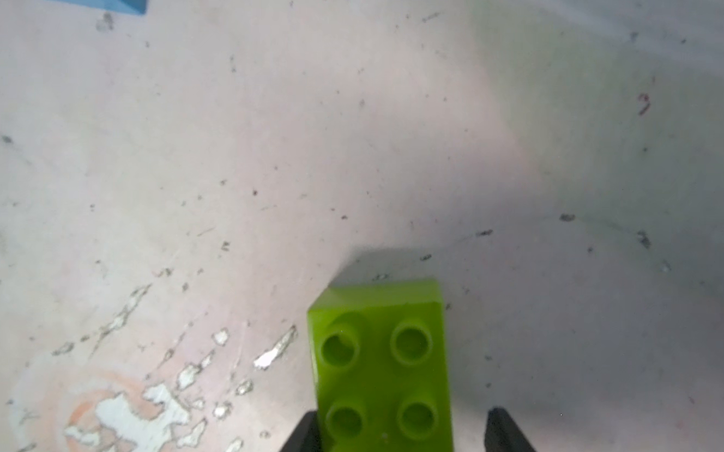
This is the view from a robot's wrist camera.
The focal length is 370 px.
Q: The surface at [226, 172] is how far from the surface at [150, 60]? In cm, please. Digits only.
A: 4
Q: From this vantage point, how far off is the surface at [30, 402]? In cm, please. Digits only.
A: 12
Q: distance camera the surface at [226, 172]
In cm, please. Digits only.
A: 11
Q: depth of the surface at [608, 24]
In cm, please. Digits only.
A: 9
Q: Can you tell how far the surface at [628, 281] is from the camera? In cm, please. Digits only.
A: 10
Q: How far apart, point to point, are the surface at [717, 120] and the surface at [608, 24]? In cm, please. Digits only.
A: 4
